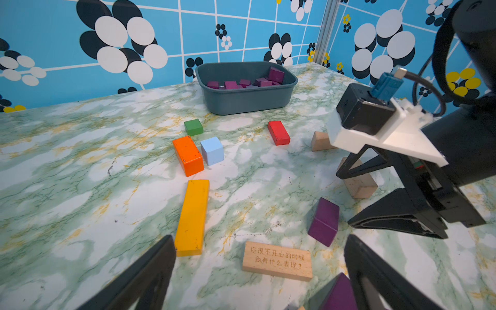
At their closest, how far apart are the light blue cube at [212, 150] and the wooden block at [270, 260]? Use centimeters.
14
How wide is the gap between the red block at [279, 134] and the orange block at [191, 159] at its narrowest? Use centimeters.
14
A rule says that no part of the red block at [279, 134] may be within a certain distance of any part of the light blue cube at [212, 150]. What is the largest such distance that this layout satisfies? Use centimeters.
11
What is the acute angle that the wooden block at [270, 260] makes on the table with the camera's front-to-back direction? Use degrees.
85
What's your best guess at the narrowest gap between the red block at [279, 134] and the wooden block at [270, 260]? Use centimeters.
19
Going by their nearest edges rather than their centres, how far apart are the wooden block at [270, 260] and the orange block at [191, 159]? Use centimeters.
13
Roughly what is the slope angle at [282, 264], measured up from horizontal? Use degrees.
3
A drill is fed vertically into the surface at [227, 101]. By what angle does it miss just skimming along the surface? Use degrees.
10
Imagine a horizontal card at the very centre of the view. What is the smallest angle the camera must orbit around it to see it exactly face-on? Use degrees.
46
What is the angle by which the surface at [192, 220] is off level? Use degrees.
1
